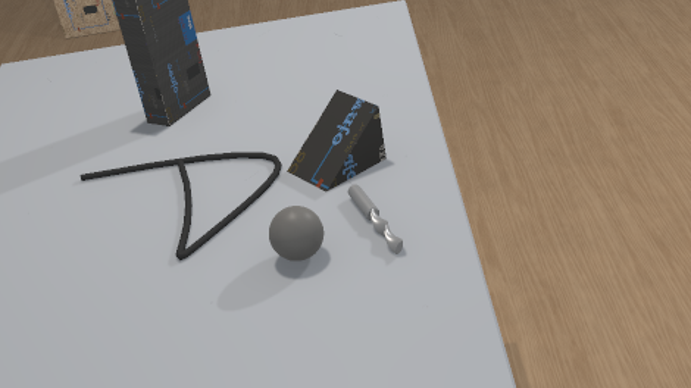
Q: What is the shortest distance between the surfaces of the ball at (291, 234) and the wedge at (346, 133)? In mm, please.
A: 75
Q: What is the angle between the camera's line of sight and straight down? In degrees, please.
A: 59
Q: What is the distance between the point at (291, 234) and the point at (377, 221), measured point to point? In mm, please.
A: 79
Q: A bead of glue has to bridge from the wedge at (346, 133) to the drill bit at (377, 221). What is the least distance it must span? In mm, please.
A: 24
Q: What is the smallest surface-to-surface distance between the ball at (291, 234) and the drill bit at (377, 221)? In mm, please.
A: 43
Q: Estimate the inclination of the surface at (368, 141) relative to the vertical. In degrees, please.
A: 1
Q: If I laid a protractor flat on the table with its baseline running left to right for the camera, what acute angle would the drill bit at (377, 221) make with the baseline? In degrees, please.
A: 70
